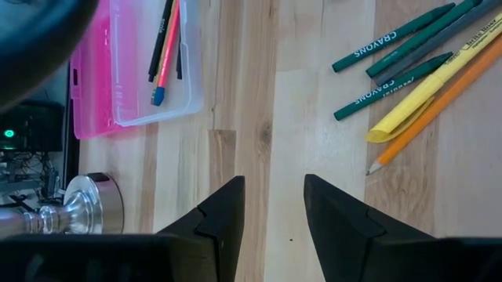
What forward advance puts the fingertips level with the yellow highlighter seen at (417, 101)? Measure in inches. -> 3.3 inches
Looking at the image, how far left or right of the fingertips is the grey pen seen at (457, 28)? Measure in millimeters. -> right by 130 millimeters
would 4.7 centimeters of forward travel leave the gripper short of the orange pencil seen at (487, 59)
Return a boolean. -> true
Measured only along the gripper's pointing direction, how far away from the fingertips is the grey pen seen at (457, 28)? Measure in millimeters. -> 93 millimeters
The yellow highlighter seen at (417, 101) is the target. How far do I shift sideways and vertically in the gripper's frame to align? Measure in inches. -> right by 4.2 inches and up by 0.9 inches
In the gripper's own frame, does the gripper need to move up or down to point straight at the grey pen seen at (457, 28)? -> up
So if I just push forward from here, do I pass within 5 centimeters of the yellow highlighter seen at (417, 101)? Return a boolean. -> false
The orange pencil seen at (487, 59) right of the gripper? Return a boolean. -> true
